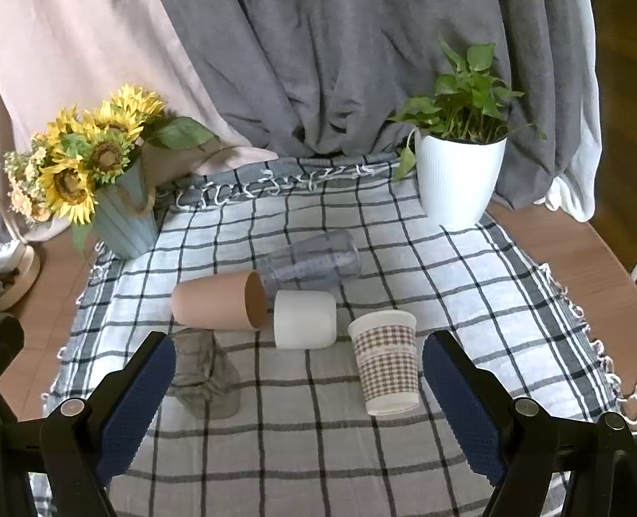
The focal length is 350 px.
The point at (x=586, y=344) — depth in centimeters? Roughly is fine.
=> Approx. 34 cm.
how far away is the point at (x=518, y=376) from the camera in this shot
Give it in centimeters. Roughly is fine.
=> Approx. 33 cm.
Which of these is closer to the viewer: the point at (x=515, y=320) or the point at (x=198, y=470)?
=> The point at (x=198, y=470).
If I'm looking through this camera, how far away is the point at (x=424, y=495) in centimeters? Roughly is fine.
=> Approx. 26 cm.
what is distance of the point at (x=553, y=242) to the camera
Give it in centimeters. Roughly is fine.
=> Approx. 48 cm.
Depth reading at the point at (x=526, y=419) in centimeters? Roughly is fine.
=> Approx. 7 cm.
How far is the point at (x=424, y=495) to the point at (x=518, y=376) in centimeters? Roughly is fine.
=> Approx. 17 cm.
